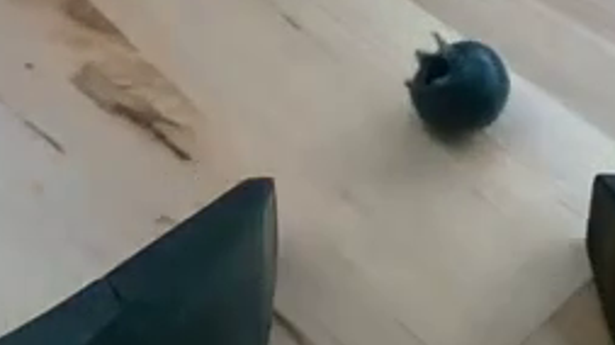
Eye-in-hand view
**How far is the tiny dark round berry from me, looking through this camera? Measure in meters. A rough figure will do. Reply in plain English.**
Around 0.12 meters.

